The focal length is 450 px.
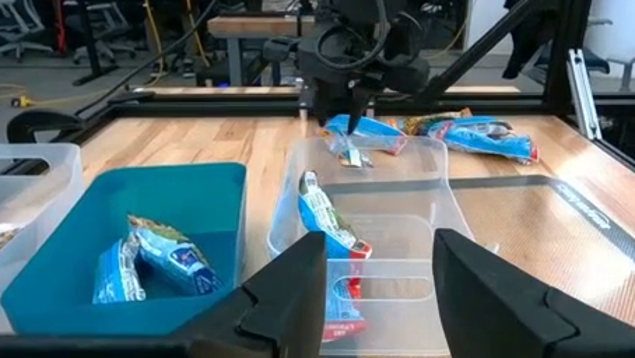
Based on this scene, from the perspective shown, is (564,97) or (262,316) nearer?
(262,316)

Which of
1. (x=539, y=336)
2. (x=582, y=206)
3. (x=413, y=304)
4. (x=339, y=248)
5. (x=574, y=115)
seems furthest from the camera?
(x=574, y=115)

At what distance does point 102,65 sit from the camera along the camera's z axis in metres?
4.14

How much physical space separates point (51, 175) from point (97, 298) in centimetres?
17.3

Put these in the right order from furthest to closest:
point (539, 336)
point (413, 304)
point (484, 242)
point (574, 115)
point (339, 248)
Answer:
point (574, 115)
point (484, 242)
point (339, 248)
point (413, 304)
point (539, 336)

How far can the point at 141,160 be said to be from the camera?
609mm

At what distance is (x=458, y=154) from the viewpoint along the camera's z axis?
1.952 ft

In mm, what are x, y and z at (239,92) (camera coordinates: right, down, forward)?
(-142, -159, 842)

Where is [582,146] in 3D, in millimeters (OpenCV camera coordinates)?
(370, -46, 609)

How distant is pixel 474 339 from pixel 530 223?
401mm

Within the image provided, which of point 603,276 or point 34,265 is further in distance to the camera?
point 603,276

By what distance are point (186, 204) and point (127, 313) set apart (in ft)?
0.60

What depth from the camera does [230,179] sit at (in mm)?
416

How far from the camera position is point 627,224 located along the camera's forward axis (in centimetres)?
42.8

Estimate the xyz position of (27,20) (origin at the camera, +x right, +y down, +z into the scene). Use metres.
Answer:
(-2.561, -1.405, 4.091)

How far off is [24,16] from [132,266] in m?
4.71

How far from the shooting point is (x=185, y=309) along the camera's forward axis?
0.825 feet

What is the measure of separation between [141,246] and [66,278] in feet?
0.20

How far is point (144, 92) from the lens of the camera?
0.83 m

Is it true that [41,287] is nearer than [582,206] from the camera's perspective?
Yes

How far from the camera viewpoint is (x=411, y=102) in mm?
756

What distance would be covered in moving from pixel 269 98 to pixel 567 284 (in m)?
0.58

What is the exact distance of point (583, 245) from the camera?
1.306 feet
